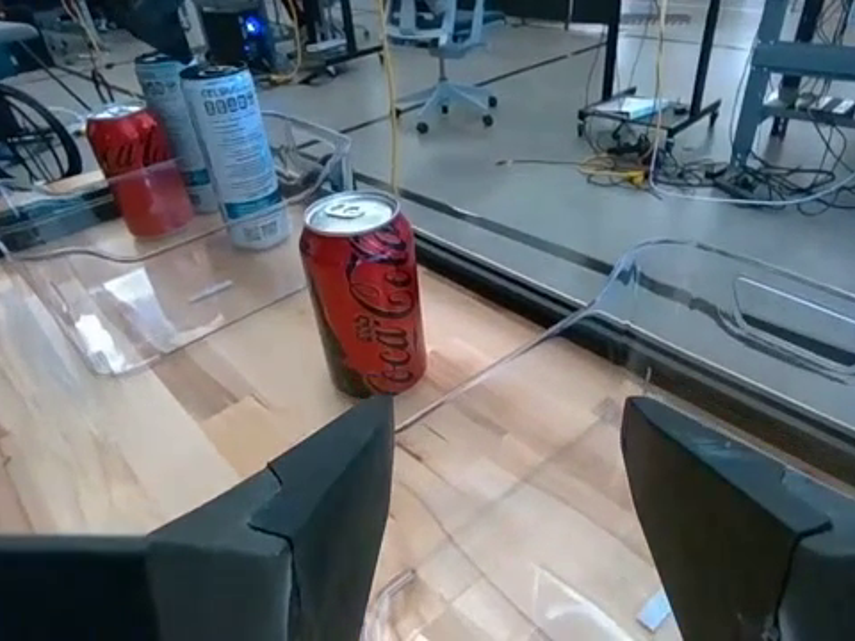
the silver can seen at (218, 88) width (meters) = 0.052
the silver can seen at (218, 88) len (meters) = 0.150
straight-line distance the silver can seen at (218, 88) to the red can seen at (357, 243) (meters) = 0.249
